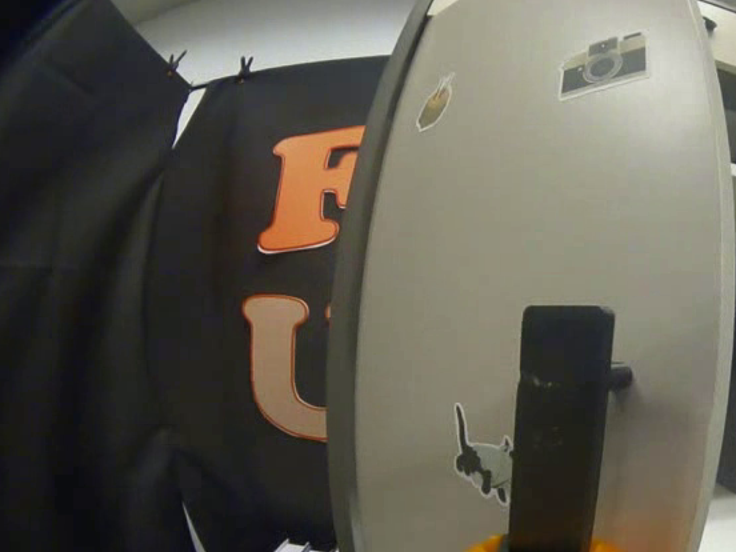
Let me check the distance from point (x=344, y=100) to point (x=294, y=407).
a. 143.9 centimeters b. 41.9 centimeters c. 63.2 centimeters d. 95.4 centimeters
c
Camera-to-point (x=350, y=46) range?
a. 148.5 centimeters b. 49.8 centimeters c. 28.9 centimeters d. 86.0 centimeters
d
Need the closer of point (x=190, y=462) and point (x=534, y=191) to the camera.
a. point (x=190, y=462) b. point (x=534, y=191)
b
